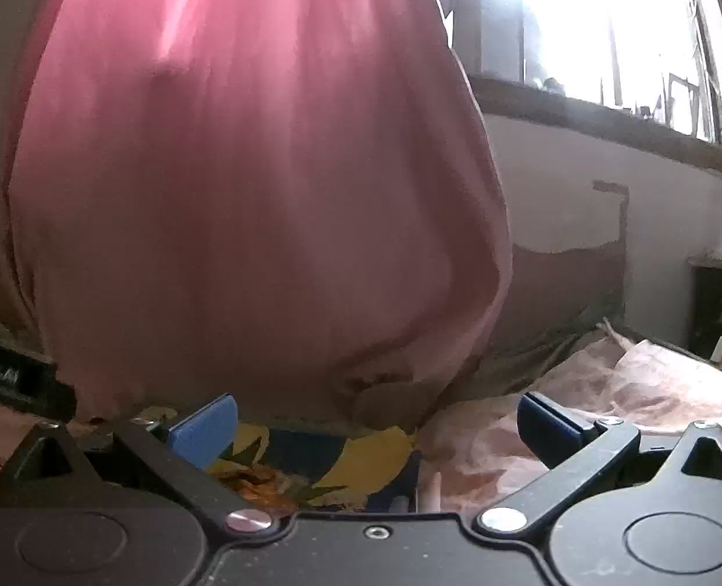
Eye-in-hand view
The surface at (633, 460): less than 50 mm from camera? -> Nope.
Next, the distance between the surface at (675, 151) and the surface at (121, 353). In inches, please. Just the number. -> 46.4
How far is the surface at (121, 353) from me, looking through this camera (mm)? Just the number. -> 616
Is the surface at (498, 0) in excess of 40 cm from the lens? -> Yep.
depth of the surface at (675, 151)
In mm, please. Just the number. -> 756
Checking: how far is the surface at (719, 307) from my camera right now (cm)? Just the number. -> 71.2
